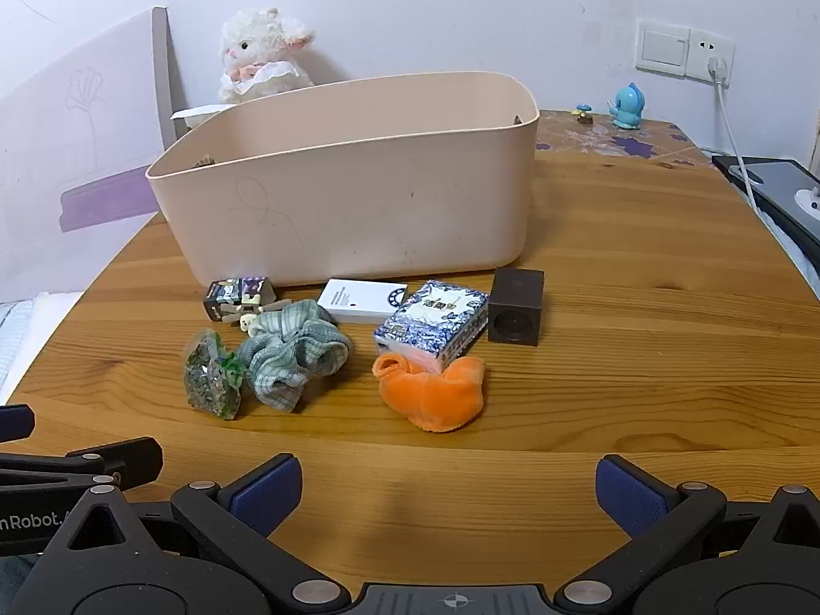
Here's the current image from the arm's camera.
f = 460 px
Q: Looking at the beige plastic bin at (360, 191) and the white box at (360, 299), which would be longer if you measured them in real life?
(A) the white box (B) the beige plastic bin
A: B
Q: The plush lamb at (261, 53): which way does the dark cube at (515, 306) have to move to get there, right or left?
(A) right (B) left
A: B
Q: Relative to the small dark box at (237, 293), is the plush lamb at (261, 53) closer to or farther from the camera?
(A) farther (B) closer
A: A
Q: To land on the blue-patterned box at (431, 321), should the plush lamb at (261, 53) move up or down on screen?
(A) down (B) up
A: A
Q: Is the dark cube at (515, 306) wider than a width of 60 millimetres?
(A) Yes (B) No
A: B
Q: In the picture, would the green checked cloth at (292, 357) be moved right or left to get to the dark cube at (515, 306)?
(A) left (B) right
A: B
